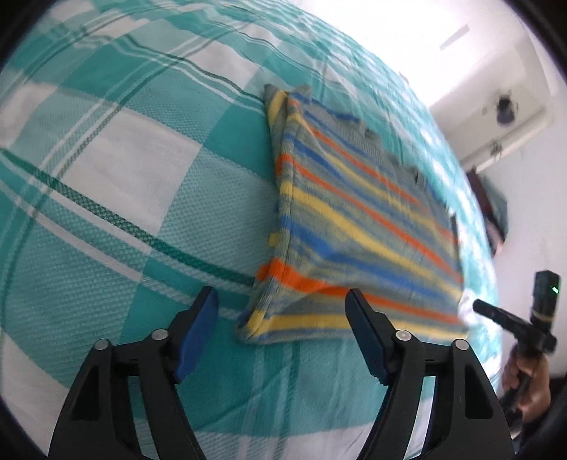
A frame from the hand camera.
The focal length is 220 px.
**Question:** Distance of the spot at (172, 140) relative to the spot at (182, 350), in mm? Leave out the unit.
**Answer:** 129

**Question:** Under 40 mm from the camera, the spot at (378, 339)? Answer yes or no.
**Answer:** No.

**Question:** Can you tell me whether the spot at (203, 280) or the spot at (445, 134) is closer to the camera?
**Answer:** spot at (203, 280)

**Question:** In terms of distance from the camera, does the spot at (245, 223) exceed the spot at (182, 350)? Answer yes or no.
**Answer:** Yes.

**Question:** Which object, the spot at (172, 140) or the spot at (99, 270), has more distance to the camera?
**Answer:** spot at (172, 140)

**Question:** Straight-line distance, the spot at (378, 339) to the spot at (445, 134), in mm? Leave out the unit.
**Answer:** 3409

